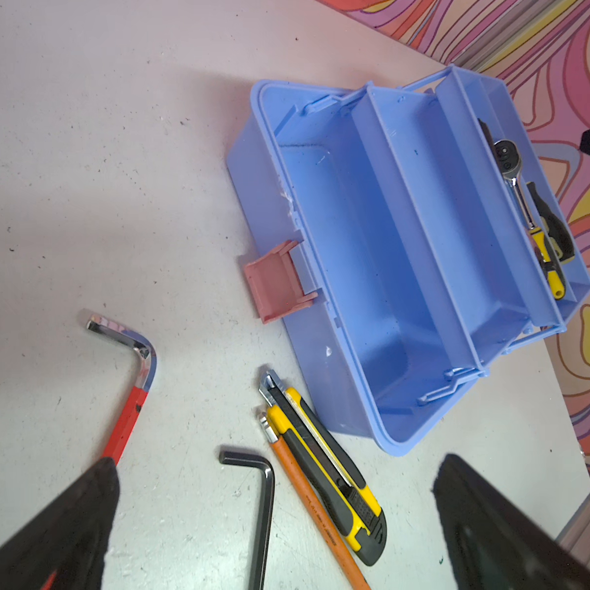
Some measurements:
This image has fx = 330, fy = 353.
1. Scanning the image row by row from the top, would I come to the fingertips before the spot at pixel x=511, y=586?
yes
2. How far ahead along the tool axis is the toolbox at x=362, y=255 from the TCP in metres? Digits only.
0.271
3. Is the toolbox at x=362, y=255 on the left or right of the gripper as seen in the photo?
right
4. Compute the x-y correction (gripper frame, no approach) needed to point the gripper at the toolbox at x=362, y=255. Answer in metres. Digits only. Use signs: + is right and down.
[0.098, 0.041]
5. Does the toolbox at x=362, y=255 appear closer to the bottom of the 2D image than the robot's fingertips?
no
